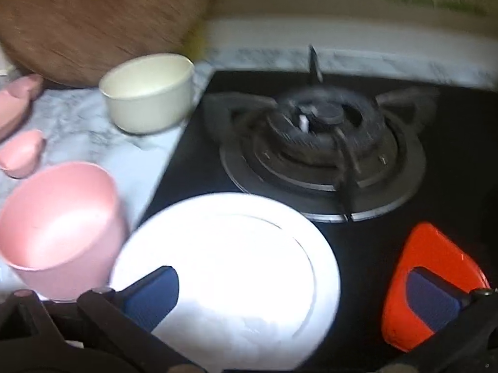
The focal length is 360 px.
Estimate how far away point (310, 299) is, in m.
0.227
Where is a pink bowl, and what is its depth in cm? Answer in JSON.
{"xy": [62, 230], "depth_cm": 27.7}
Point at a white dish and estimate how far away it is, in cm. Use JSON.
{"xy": [257, 269], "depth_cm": 24.7}
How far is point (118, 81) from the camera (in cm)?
39.5
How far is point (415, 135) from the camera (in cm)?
36.9
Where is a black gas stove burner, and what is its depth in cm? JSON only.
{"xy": [332, 153], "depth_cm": 30.3}
